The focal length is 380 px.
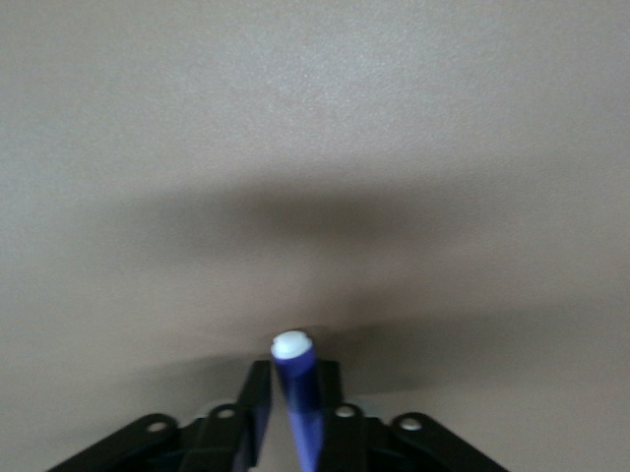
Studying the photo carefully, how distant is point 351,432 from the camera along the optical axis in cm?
10.6

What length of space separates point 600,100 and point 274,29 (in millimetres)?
116

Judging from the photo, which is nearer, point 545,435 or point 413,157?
point 413,157

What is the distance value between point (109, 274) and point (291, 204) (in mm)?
78

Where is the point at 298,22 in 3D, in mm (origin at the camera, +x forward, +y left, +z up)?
(128, 7, 74)

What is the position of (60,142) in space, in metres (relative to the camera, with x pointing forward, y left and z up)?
(0.138, 0.094, 0.036)

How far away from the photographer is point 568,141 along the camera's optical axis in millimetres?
135

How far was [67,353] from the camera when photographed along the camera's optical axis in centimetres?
15.8

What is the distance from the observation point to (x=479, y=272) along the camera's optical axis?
0.480 feet

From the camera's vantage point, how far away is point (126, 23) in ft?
0.423

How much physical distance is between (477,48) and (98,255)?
158 mm

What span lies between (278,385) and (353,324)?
4.1 cm

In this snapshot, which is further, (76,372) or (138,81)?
(76,372)

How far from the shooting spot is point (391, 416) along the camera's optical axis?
16.1 cm

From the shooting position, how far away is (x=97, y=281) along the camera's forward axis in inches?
5.91

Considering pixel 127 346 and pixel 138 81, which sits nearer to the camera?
pixel 138 81

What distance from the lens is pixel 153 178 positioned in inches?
5.54

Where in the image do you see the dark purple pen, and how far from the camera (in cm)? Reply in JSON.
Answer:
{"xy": [297, 388], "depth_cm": 14.1}
